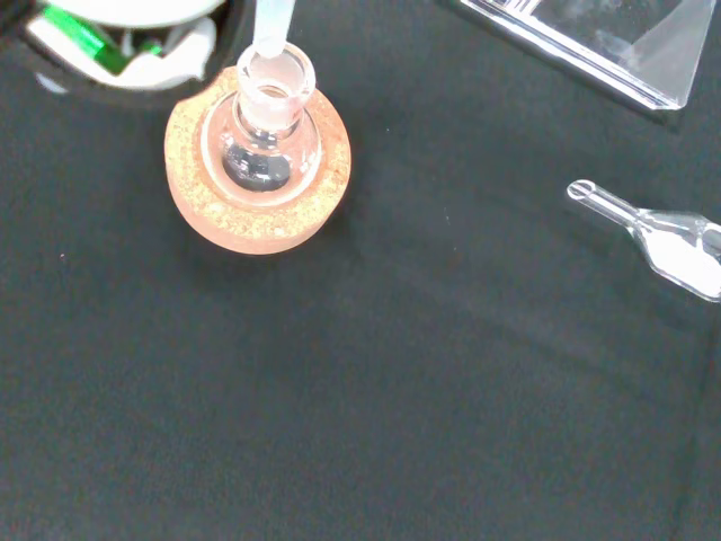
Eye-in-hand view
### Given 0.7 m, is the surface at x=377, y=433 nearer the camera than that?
yes

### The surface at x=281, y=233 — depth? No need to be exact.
about 0.29 m

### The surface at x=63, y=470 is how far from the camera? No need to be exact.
about 0.28 m

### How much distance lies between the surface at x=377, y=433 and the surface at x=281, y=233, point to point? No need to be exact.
about 0.10 m

